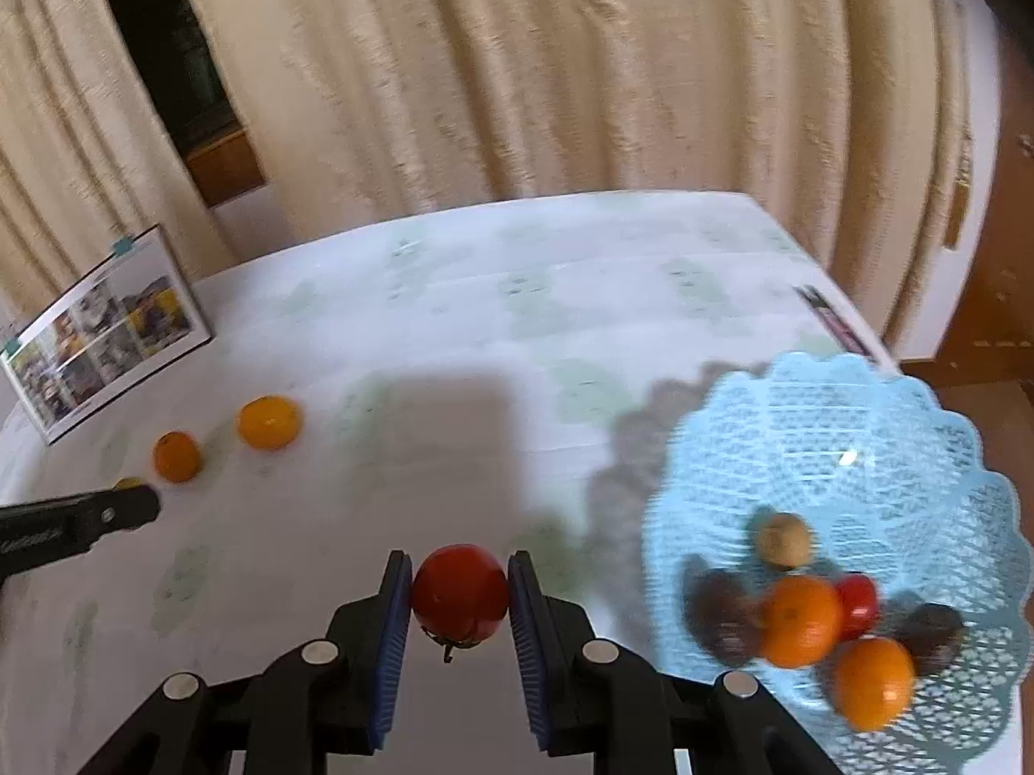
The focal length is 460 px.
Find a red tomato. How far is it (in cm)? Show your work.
Position in the image: (461, 594)
Edge pixels: (434, 550), (486, 640)
Apparent span = sqrt((486 - 434)^2 + (640 - 550)^2) = 104 px
Actual span: about 2.8 cm
Distance from the camera = focal length * actual span / apparent span = 460 * 2.8 / 104 = 12.4 cm
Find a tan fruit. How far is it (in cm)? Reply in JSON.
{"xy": [785, 539], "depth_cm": 15.9}
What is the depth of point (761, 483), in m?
0.188
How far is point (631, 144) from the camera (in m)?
0.479
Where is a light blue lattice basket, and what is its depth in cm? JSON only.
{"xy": [837, 424], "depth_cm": 17.7}
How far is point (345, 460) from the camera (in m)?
0.279
